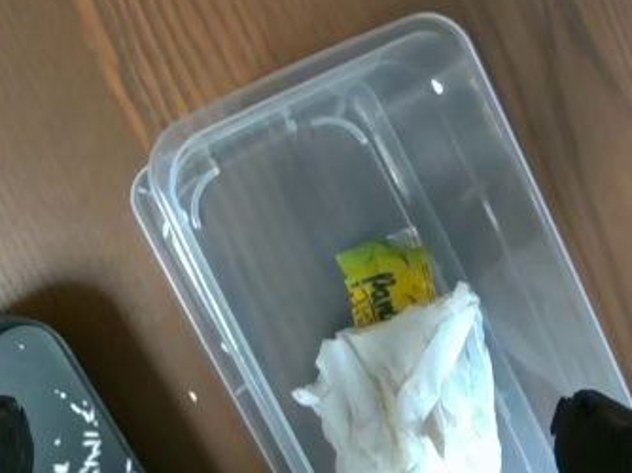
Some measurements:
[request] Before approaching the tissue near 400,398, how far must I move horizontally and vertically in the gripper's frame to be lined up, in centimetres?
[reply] Move 5.6 centimetres right and 14.1 centimetres down.
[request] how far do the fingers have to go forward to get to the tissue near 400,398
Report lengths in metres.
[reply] Around 0.156 metres forward.
